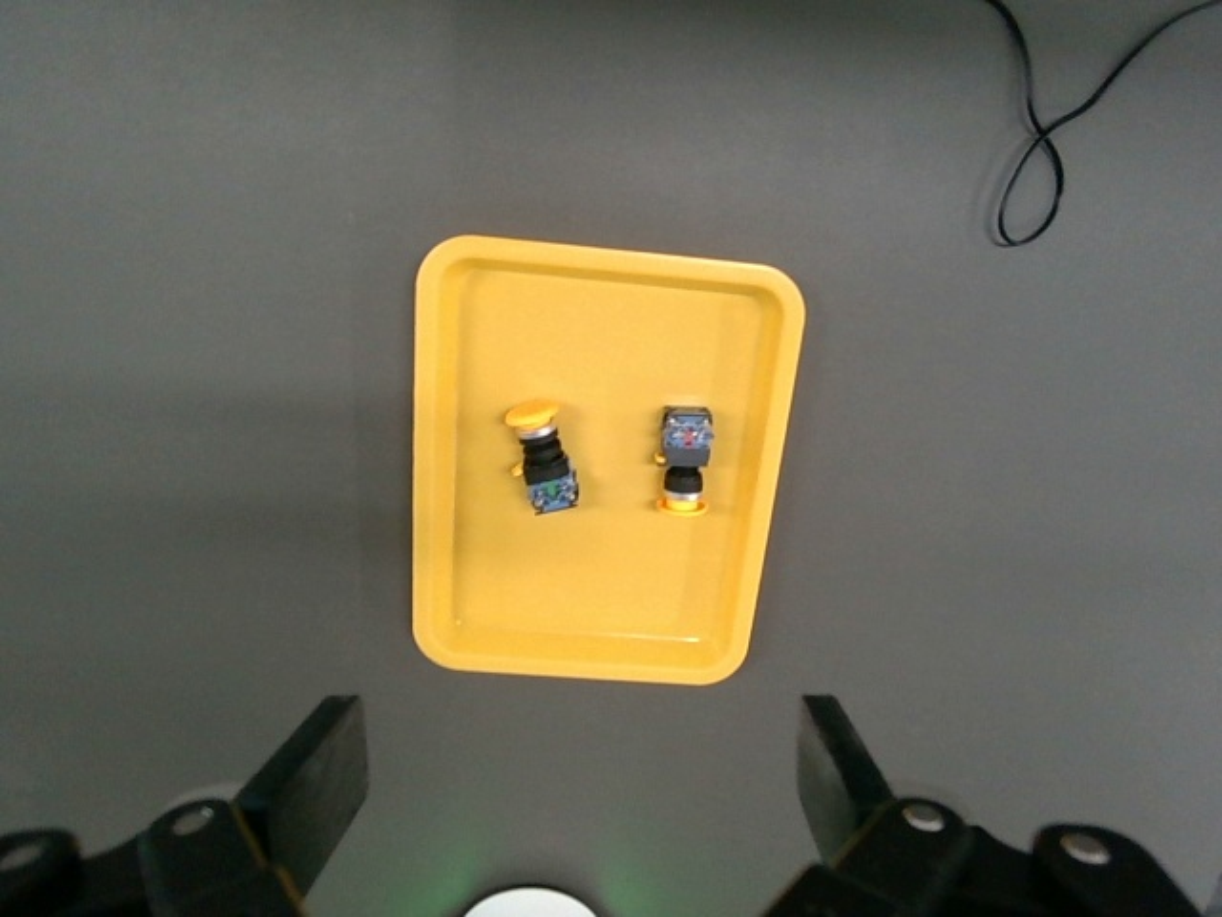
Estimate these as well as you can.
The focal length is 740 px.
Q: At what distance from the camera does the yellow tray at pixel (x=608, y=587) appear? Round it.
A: 60 cm
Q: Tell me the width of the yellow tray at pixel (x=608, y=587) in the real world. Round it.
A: 27 cm
